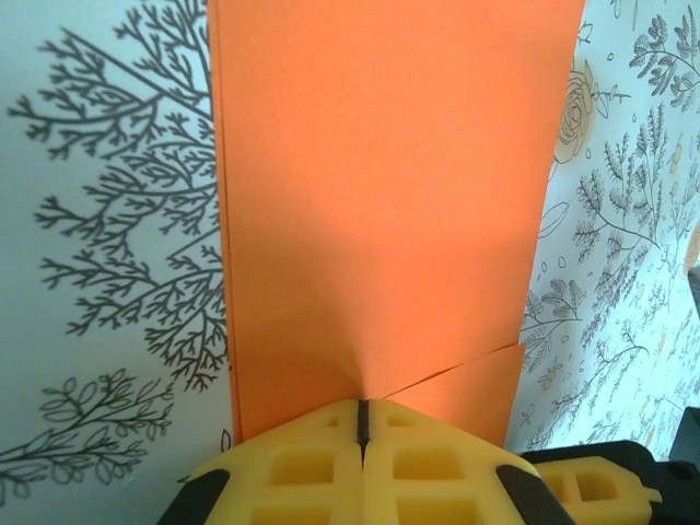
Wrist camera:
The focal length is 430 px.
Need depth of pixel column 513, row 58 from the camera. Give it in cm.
10.0 cm.
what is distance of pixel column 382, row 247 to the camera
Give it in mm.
87 mm.
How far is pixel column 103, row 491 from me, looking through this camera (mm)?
62 mm.
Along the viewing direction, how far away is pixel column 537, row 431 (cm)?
17.2 cm.
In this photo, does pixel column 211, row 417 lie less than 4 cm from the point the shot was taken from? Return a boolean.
False
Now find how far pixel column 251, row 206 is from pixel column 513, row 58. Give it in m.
0.074 m.
